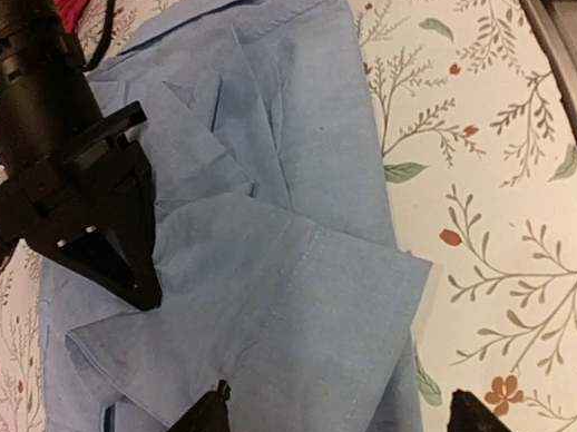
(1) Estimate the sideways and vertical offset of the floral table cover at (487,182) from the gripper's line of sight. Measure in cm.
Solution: right: 7.6, up: 2.6
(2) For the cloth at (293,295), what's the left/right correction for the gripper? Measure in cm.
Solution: left: 2.0
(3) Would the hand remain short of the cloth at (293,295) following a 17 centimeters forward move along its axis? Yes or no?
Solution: No.
